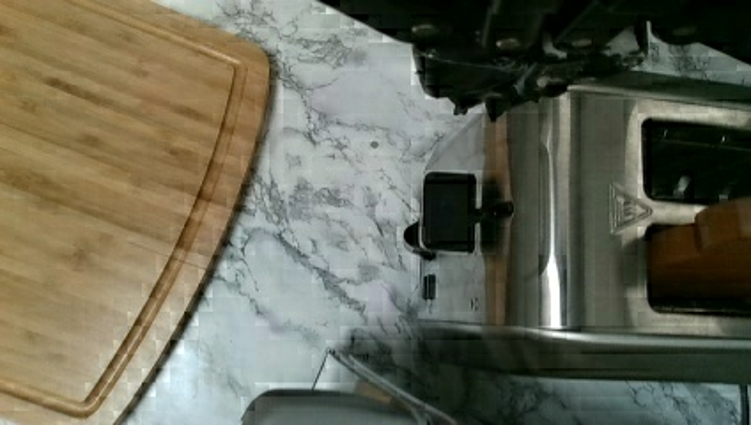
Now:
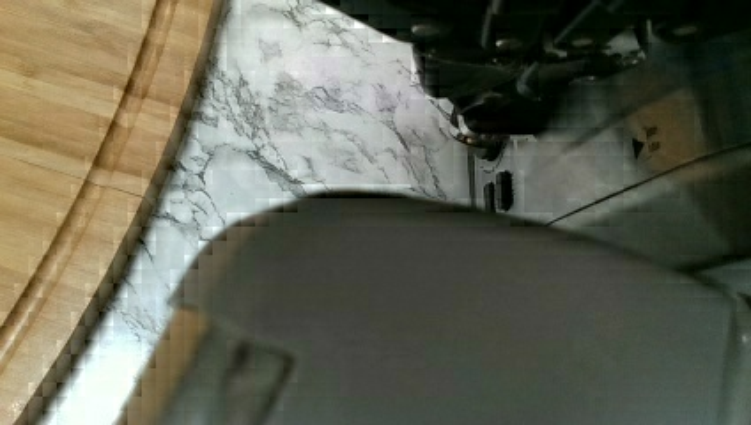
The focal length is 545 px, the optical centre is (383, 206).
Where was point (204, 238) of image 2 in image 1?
[242, 292]
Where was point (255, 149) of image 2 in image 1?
[279, 232]
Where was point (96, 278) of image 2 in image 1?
[176, 321]
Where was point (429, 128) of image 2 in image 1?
[399, 220]
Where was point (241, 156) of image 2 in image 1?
[269, 237]
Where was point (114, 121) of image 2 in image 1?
[189, 217]
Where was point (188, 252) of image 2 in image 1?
[232, 301]
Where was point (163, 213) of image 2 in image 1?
[217, 275]
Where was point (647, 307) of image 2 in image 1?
out of view
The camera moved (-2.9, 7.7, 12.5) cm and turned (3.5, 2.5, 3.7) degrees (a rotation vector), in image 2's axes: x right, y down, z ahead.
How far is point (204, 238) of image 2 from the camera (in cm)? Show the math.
Match in image 1: (242, 292)
Lens distortion: small
Without the rotation = (242, 292) rotated by (-3.5, -2.5, -3.7) degrees = (222, 338)
Shift in y = 338 - 238 = 100 px
Pixels from centre = 338 - 206 = 132 px
Depth = (focal length * move down - pixels from centre * move ahead) / shift = (545 * 7.7 - 132 * 12.5) / 100 = (4196.5 - 1650) / 100 = 2546.5 / 100 = 25.5 cm
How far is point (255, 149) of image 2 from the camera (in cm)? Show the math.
Match in image 1: (279, 232)
Lens distortion: small
Without the rotation = (279, 232) rotated by (-3.5, -2.5, -3.7) degrees = (257, 273)
Shift in y = 273 - 149 = 124 px
Pixels from centre = 273 - 206 = 67 px
Depth = (focal length * move down - pixels from centre * move ahead) / shift = (545 * 7.7 - 67 * 12.5) / 124 = (4196.5 - 837.5) / 124 = 3359 / 124 = 27.1 cm
